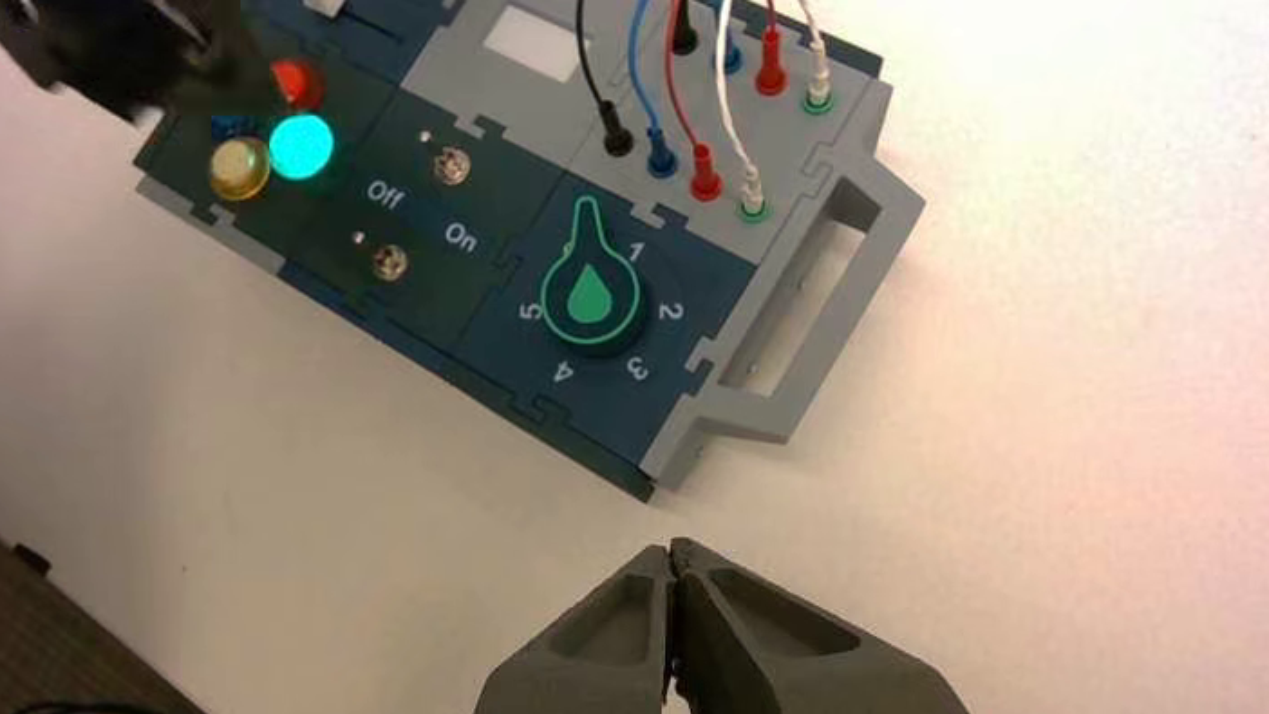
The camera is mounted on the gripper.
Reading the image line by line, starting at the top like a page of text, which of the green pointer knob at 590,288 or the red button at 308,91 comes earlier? the red button
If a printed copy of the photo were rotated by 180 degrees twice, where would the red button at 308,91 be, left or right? left
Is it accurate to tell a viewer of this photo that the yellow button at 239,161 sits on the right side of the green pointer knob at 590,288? no
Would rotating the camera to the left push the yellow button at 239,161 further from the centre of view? no
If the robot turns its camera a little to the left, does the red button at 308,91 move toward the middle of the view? yes
